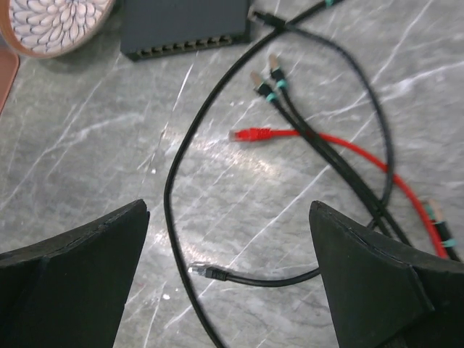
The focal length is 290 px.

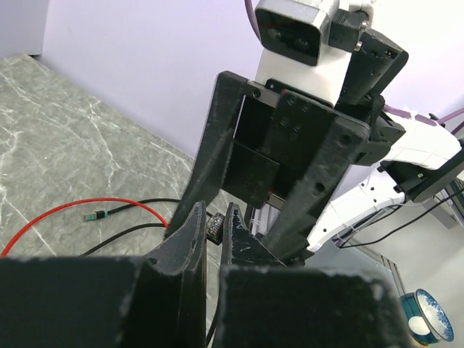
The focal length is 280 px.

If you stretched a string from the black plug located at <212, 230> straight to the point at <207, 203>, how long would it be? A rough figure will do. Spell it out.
one hundred ten millimetres
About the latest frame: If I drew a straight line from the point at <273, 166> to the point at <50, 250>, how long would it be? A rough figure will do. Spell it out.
four hundred five millimetres
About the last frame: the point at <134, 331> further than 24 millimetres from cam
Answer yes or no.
yes
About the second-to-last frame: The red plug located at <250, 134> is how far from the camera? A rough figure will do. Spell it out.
two hundred ninety-five millimetres
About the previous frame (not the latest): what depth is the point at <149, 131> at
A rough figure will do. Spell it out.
three hundred forty-eight millimetres
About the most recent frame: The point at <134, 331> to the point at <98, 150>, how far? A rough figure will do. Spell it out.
six hundred sixty-seven millimetres
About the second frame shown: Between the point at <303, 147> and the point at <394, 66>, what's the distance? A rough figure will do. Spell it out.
one hundred twenty-nine millimetres
